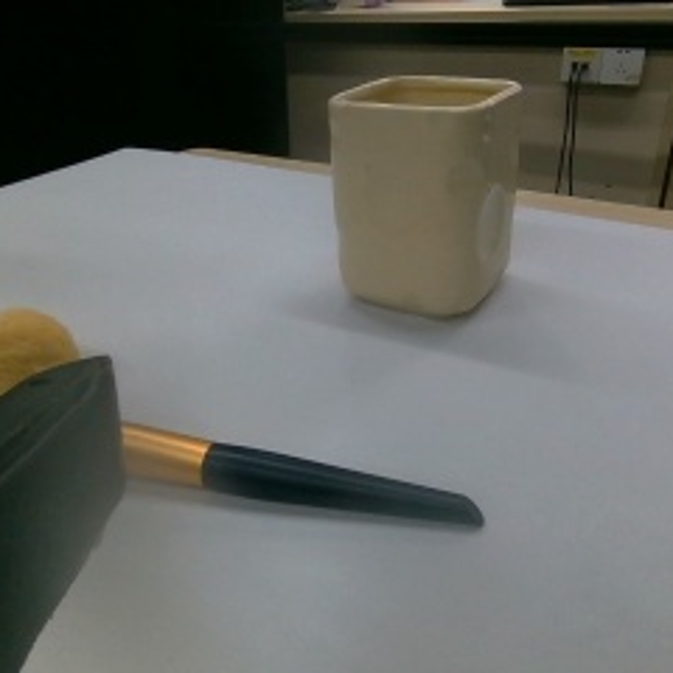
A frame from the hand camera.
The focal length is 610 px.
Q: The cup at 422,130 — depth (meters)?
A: 0.270 m.
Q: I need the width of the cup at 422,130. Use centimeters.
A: 9.1 cm.
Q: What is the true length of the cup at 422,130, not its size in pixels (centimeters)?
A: 13.4 cm.
